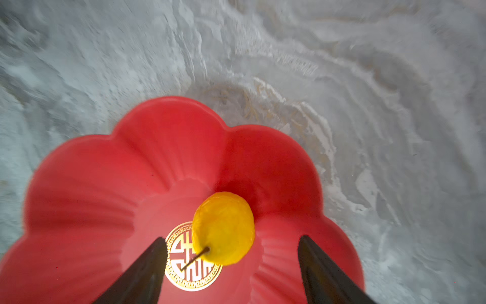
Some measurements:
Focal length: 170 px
A person stands in front of the camera, facing it. Which of their hands, right or left, is nearer to the red flower-shaped fruit bowl @ (119,189)? -> Right.
If this photo were placed immediately to the left of another photo, would the red flower-shaped fruit bowl @ (119,189) be closer to the join than to this photo's outer edge? -> No.
